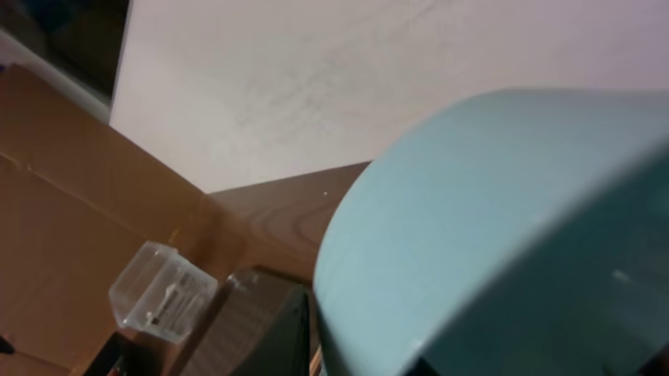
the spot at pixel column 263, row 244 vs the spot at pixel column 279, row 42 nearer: the spot at pixel column 279, row 42
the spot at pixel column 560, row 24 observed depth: 22.0 centimetres
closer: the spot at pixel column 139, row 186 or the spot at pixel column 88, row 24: the spot at pixel column 88, row 24
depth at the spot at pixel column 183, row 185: 109.5 centimetres
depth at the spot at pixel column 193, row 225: 99.7 centimetres
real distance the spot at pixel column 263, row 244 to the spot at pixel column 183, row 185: 66.1 centimetres
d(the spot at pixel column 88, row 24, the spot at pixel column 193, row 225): 56.7 centimetres
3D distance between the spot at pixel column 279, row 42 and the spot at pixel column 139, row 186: 86.1 centimetres
